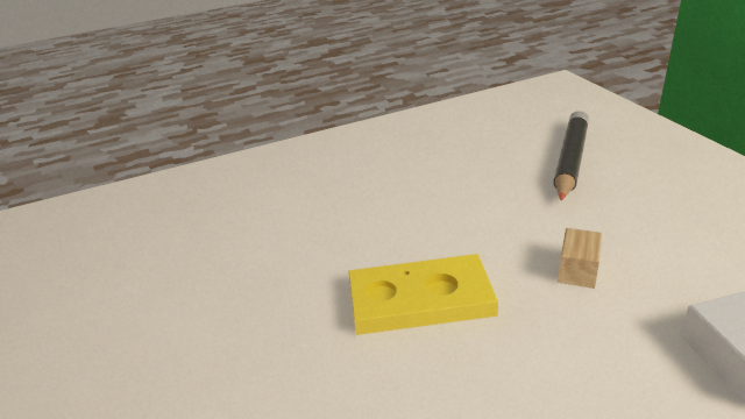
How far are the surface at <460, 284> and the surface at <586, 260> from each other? 83 mm.
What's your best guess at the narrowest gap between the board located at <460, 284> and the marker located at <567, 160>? 99 mm.
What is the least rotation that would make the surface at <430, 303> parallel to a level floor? 0°.
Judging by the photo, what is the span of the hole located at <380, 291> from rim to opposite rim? 21 mm.
